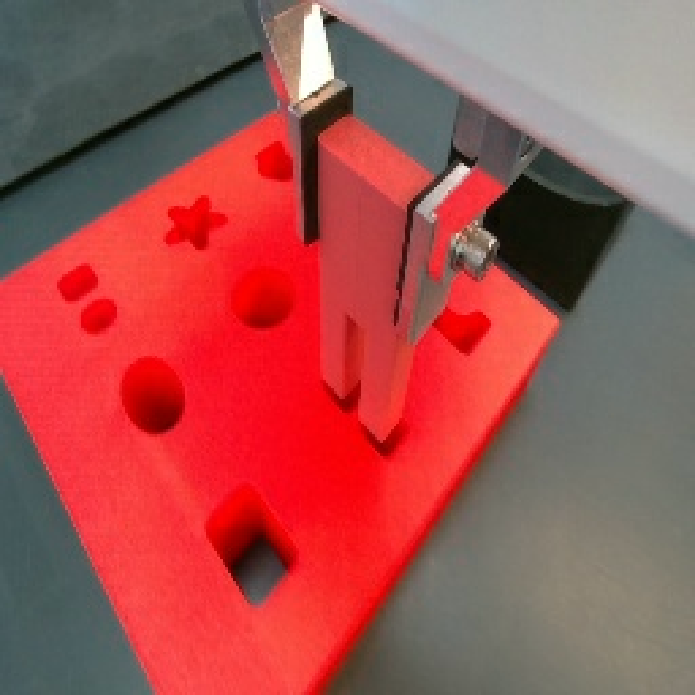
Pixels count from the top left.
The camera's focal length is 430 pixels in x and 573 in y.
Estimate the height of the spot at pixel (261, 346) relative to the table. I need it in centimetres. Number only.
4.9
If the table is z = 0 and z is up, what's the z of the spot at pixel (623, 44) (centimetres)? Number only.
19.5
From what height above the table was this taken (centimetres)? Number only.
22.2
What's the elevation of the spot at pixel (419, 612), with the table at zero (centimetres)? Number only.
0.0
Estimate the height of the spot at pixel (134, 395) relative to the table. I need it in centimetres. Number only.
3.9
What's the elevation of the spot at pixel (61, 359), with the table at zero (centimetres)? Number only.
4.9
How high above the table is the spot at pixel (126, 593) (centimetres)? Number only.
4.9
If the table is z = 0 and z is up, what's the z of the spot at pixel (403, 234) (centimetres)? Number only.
14.3
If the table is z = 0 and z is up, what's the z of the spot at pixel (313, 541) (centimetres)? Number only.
4.9
